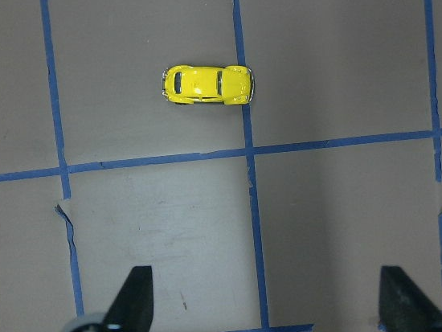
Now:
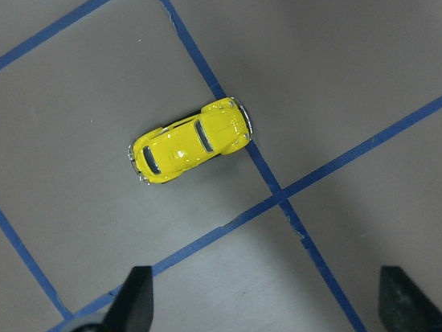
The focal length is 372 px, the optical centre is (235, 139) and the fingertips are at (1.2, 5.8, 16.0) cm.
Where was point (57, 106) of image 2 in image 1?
[130, 20]
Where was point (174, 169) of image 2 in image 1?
[191, 95]
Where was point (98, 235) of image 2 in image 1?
[113, 119]
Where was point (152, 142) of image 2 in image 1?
[184, 71]
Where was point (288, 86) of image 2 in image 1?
[289, 82]
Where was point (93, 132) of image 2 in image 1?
[146, 48]
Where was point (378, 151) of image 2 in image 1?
[328, 151]
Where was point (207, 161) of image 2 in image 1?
[212, 103]
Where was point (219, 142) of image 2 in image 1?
[227, 92]
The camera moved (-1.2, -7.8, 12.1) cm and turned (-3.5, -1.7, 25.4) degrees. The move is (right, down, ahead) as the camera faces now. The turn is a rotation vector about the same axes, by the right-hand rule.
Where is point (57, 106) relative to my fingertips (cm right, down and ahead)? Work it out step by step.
Match in image 1: (130, 20)
Lens distortion: small
Corrected for the turn = (130, 20) rotated by (3.5, 1.7, -25.4) degrees = (94, 52)
Shift in y = 52 − 106 = -54 px
Pixels from centre = 52 − 139 = -87 px
Depth = (focal length × move down − pixels from centre × move ahead) / shift = (372 × (-7.8) − (-87) × 12.1) / (-54) = (-2901.6 − (-1052.7)) / (-54) = -1848.9 / (-54) = 34.2 cm
Right of the camera = (x − centre x) × depth / focal length = (57 − 235) × 34.2 / 372 = -16.4 cm
Down from the camera = (y − centre y) × depth / focal length = (106 − 139) × 34.2 / 372 = -3.0 cm
From the fingertips = (right, down, depth) − fingertips = (-16.4, -3.0, 34.2) − (1.2, 5.8, 16.0) = (-17.6, -8.8, 18.2) cm
Would the fingertips close on that exact spot? no
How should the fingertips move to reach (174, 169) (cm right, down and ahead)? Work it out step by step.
Match in image 1: (191, 95)
Lens distortion: small
Corrected for the turn = (191, 95) rotated by (3.5, 1.7, -25.4) degrees = (182, 94)
Shift in y = 94 − 169 = -75 px
Pixels from centre = 94 − 139 = -45 px
Depth = (focal length × move down − pixels from centre × move ahead) / shift = (372 × (-7.8) − (-45) × 12.1) / (-75) = (-2901.6 − (-544.5)) / (-75) = -2357.1 / (-75) = 31.4 cm
Right of the camera = (x − centre x) × depth / focal length = (174 − 235) × 31.4 / 372 = -5.1 cm
Down from the camera = (y − centre y) × depth / focal length = (169 − 139) × 31.4 / 372 = 2.5 cm
From the fingertips = (right, down, depth) − fingertips = (-5.1, 2.5, 31.4) − (1.2, 5.8, 16.0) = (-6.3, -3.3, 15.4) cm
Would the fingertips close on that exact spot? no
